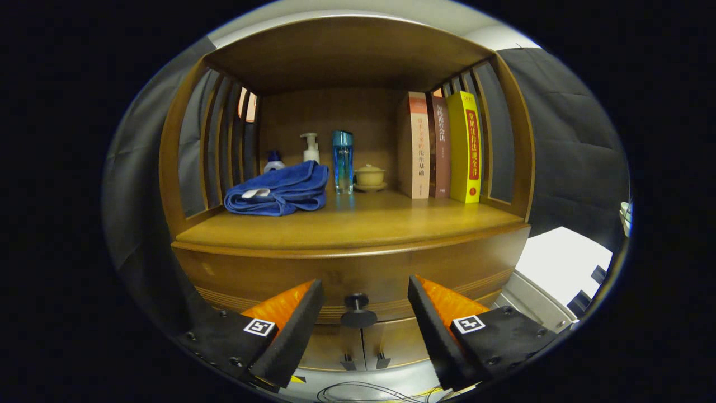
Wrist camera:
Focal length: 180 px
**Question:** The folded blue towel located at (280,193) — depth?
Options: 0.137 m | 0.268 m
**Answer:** 0.268 m

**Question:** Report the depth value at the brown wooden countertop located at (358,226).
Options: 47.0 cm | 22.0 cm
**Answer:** 22.0 cm

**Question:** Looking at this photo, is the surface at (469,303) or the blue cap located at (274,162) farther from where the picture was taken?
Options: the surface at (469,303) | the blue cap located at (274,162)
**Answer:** the blue cap located at (274,162)

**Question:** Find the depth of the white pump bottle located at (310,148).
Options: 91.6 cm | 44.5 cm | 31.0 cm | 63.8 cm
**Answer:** 44.5 cm

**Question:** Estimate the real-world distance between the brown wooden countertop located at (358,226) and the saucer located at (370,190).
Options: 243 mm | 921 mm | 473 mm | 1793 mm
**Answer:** 243 mm

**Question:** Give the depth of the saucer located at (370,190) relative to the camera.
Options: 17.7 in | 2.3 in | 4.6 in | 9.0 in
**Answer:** 17.7 in

